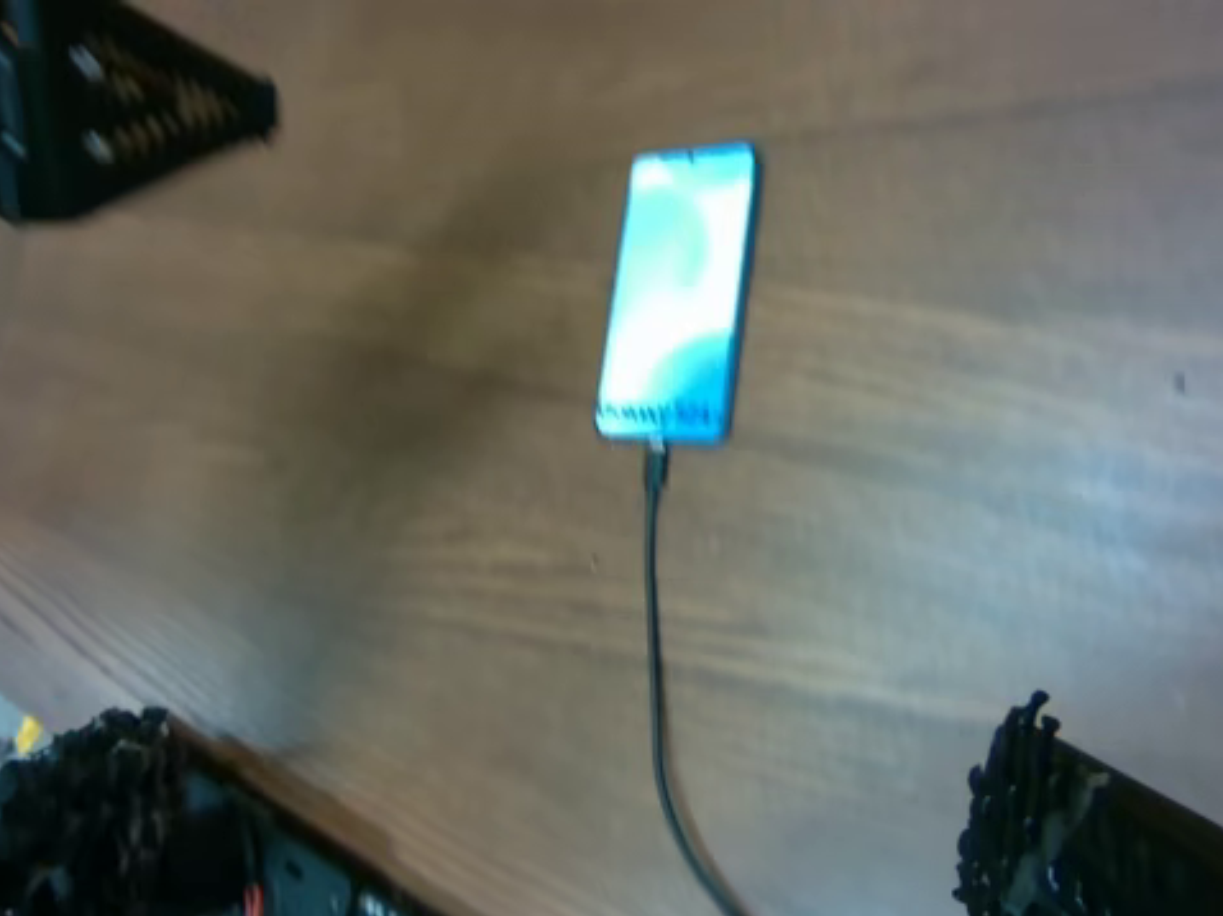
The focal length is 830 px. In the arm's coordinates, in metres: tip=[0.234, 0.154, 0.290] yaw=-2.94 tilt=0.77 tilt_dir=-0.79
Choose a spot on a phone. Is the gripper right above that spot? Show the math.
Phone: at (689, 203)
Where the gripper would land: (918, 658)
Gap right in the picture: about -0.099 m
Gap up in the picture: about 0.235 m
Picture right, in the arm's axes = (cos(yaw), sin(yaw)) = (cos(-2.94), sin(-2.94)) = (-0.980, -0.200)
Picture up, in the arm's axes = (-sin(yaw), cos(yaw)) = (0.200, -0.980)
Move = gap right * picture right + gap up * picture up = -0.099 * (-0.980, -0.200) + 0.235 * (0.200, -0.980) = (0.144, -0.210) m
Target = tip + move = (0.234, 0.154) + (0.144, -0.210) = (0.378, -0.056) m
Distance to move = sqrt(0.144^2 + (-0.210)^2) = 0.255 m
Lined up (within 0.02 m)? 0.255 >= 0.02, so no
